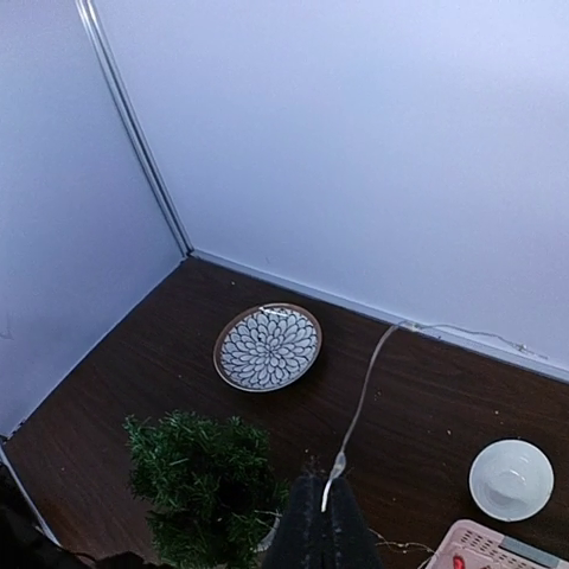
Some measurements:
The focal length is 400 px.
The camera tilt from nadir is 49°.
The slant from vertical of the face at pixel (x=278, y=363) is 88°.
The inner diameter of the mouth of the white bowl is 0.103 metres.
